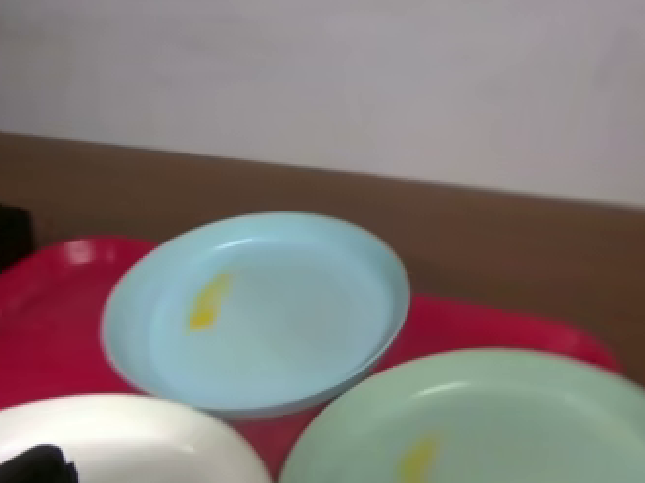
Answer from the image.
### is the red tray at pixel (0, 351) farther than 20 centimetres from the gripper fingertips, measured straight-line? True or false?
True

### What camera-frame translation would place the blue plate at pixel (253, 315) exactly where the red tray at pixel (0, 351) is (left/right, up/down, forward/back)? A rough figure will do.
Left by 16 centimetres, then down by 2 centimetres, then back by 1 centimetre

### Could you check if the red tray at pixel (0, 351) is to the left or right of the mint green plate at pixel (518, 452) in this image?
Left

